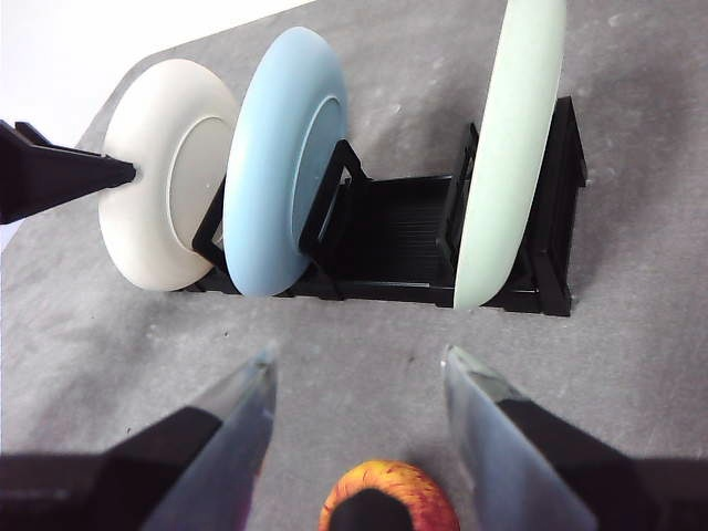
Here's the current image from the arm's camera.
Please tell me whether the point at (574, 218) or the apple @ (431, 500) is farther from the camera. the point at (574, 218)
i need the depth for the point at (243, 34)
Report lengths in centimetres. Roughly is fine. 80 cm
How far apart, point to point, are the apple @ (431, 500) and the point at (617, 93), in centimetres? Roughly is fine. 34 cm
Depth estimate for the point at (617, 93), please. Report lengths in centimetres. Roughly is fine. 40 cm
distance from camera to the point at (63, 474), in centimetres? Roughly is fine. 5 cm
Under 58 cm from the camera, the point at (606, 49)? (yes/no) yes
